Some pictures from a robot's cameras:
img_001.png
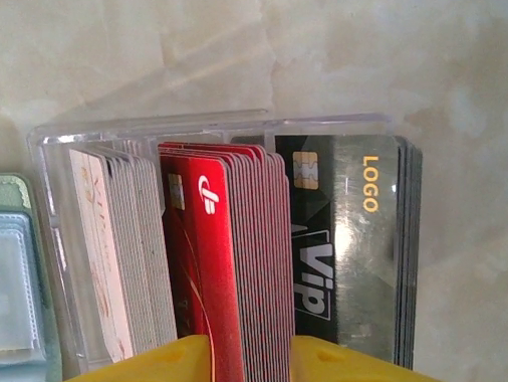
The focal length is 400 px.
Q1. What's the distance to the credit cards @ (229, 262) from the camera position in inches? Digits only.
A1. 4.2

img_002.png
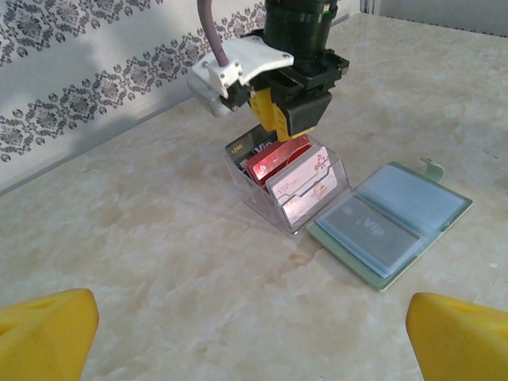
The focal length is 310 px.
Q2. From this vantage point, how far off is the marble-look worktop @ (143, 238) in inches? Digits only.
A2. 15.8

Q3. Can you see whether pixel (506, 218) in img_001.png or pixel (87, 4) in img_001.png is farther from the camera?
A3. pixel (506, 218) in img_001.png

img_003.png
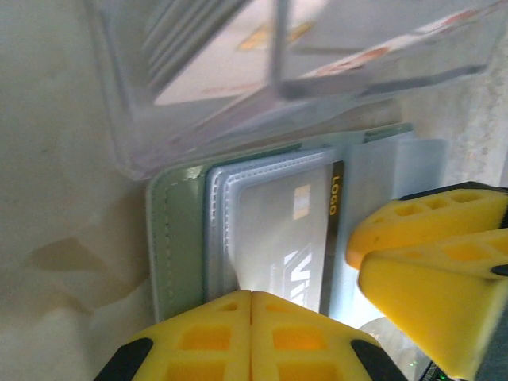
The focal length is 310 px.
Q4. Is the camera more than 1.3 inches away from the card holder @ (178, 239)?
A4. Yes.

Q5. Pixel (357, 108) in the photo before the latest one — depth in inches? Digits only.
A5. 20.0

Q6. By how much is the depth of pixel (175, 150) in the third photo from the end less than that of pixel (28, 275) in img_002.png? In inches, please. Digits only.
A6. 10.8

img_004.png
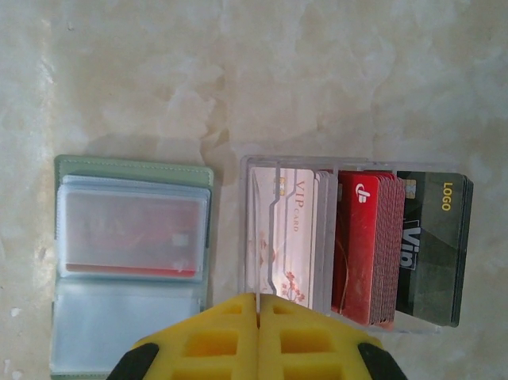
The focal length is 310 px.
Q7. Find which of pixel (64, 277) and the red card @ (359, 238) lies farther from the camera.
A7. pixel (64, 277)

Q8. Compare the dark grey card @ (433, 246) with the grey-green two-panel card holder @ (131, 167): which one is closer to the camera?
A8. dark grey card

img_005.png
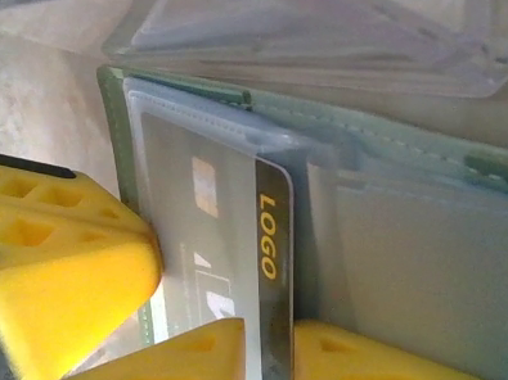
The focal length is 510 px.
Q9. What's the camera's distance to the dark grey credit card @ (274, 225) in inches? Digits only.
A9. 3.3

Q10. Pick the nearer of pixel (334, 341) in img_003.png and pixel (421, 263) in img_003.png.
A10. pixel (334, 341) in img_003.png

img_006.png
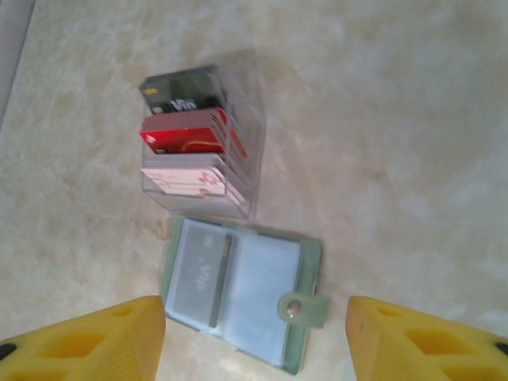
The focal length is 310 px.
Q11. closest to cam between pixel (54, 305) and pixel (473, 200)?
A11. pixel (473, 200)

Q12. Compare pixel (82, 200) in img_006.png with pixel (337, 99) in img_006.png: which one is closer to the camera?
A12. pixel (337, 99) in img_006.png

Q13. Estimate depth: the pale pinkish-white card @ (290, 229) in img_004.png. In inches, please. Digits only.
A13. 7.5

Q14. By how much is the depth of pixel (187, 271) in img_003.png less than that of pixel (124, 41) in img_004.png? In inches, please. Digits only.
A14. 4.9

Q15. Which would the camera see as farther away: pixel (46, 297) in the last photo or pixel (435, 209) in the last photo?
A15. pixel (46, 297) in the last photo

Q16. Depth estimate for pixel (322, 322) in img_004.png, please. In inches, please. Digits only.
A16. 2.8

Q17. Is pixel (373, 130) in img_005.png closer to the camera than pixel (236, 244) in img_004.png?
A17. Yes.

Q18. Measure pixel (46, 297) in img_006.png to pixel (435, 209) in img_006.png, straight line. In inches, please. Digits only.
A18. 19.2

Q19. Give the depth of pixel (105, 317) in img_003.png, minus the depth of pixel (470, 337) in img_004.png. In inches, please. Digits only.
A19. -7.4

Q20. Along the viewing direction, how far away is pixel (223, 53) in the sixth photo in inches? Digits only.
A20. 13.6

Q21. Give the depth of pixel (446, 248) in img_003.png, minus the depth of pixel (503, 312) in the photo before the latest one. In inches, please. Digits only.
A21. 1.3

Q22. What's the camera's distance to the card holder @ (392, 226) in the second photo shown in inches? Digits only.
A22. 13.0

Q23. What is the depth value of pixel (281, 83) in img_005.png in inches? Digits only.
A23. 3.3

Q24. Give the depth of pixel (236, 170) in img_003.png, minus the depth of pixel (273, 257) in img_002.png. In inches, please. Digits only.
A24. -10.5

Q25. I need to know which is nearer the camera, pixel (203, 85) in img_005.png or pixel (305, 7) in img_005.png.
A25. pixel (305, 7) in img_005.png

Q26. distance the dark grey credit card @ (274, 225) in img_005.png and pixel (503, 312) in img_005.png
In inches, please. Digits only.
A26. 1.4

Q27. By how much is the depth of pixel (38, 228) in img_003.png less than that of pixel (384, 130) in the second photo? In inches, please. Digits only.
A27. 15.7

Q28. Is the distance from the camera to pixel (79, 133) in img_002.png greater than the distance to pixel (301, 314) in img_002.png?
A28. Yes.

